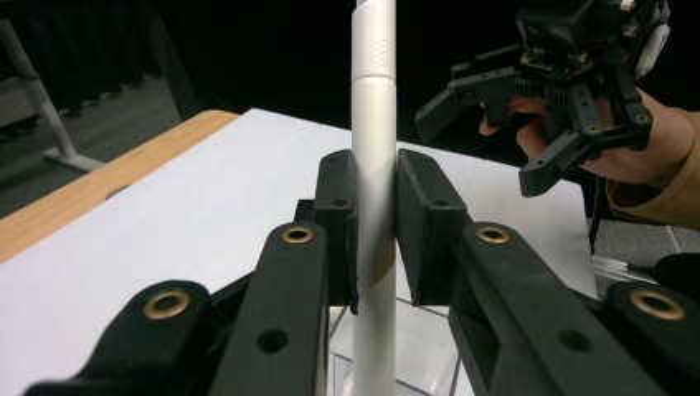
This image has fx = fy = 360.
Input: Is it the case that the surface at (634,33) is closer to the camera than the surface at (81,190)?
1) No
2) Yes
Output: 2
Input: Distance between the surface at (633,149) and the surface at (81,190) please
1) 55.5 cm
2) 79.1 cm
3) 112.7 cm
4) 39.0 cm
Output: 1
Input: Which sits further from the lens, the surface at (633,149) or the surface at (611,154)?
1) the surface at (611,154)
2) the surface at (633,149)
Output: 1
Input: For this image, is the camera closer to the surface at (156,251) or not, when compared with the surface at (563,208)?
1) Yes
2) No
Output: 1
